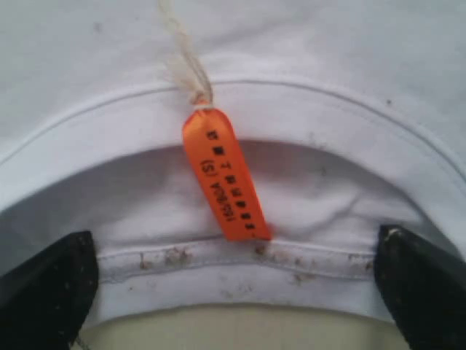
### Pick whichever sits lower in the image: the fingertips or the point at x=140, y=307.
the point at x=140, y=307

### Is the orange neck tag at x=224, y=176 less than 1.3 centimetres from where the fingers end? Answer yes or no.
no

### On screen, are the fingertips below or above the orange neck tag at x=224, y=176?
below

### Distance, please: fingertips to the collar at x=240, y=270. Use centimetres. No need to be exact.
1 centimetre

